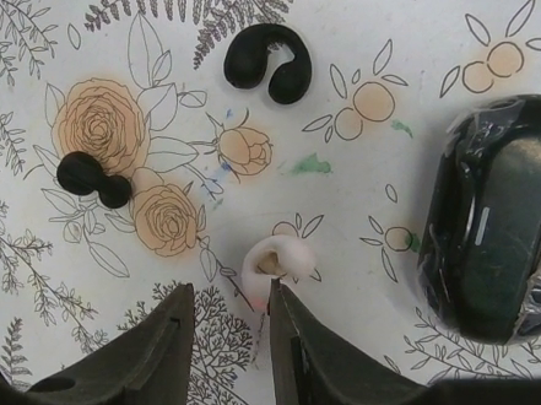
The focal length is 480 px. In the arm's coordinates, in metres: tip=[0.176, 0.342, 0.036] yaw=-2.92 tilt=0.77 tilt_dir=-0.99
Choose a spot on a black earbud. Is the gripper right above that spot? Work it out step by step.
Black earbud: at (248, 53)
Going straight down, the gripper lands at: (253, 278)
Error right in the image ≈ 0.003 m
Error up in the image ≈ 0.073 m
Image right, in the arm's axes = (cos(yaw), sin(yaw)) = (cos(-2.92), sin(-2.92)) = (-0.976, -0.220)
Image up, in the arm's axes = (-sin(yaw), cos(yaw)) = (0.220, -0.976)
Move = error right * image right + error up * image up = 0.003 * (-0.976, -0.220) + 0.073 * (0.220, -0.976) = (0.013, -0.072) m
New position = tip + move = (0.176, 0.342) + (0.013, -0.072) = (0.189, 0.270) m
Length of the move = sqrt(0.013^2 + (-0.072)^2) = 0.073 m
Lined up (within 0.02 m)? 0.073 >= 0.02, so no
